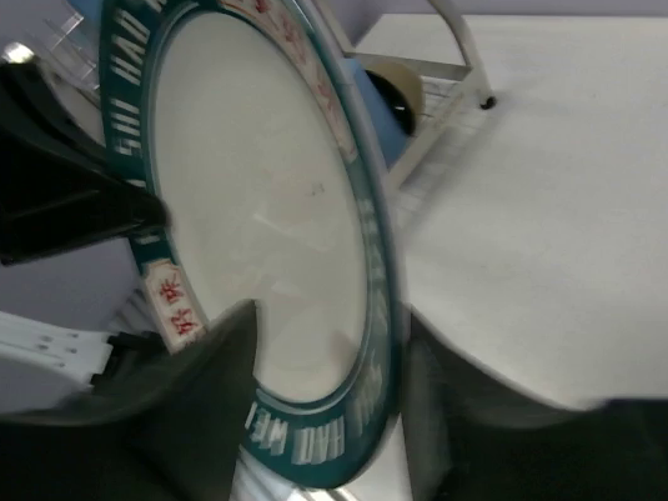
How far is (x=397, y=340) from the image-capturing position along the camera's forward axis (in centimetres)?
12.1

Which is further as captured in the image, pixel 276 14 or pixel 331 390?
pixel 331 390

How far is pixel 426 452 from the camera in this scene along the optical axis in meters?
0.087

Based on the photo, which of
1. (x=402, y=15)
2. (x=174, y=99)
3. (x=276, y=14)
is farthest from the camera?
(x=402, y=15)

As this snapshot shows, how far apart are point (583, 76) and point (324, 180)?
2.039ft

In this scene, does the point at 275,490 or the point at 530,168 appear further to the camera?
the point at 530,168

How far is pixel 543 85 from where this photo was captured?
65.8 centimetres

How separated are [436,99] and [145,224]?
1.674 ft

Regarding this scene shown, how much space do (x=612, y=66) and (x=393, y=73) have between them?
28.2cm

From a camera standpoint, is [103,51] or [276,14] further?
[103,51]

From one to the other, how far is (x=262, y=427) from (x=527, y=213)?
0.457 metres

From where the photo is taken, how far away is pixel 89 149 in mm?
253

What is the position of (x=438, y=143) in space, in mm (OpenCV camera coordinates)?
(150, -153, 699)

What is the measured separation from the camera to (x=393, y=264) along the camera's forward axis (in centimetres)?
11.3

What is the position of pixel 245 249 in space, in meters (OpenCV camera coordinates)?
(-0.038, -0.001, 0.212)

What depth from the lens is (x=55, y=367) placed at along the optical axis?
0.531 meters

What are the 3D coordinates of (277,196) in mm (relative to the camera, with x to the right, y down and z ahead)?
(-21, -20, 180)

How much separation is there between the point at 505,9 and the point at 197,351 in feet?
2.765

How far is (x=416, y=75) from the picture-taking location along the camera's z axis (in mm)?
639

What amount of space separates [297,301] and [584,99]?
1.903 ft

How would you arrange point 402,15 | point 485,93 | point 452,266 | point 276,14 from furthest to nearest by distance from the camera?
point 402,15
point 485,93
point 452,266
point 276,14

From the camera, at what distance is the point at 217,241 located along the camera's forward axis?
229mm

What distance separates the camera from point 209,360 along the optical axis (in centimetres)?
9.7
